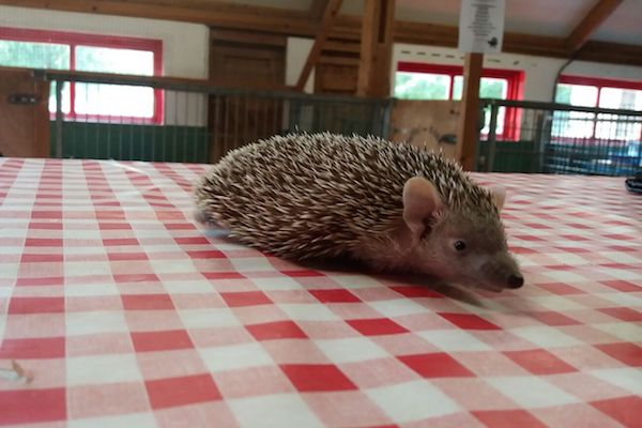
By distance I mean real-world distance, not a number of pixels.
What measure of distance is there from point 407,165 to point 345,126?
10.6 ft

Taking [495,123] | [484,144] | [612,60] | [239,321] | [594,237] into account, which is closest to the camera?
[239,321]

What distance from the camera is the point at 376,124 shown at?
3828 millimetres

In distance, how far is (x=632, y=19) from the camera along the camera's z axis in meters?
6.78

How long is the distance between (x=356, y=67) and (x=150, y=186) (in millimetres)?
5291

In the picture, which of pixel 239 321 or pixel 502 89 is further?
pixel 502 89

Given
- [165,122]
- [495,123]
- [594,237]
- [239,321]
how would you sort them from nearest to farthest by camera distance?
[239,321] < [594,237] < [495,123] < [165,122]

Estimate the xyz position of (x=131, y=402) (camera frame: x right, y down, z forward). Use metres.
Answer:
(-0.13, 0.13, 0.43)

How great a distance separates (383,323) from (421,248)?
18 cm

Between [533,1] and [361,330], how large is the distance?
6400mm

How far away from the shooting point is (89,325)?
22.1 inches

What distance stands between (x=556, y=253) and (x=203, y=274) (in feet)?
1.92

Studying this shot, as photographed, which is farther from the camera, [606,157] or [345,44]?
[345,44]

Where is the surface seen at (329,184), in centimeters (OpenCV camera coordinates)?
(1, -4, 85)

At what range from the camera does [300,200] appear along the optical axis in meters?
0.86

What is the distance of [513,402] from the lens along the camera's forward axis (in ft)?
1.52

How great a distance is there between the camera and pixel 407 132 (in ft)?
15.7

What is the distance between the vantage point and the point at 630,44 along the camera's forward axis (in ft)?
24.1

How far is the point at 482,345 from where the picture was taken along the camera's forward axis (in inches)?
22.7

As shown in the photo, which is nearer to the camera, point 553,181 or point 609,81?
point 553,181

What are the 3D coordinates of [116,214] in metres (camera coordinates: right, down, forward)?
(-0.37, 0.00, 1.13)

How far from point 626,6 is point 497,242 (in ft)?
22.2

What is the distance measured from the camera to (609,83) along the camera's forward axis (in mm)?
7766
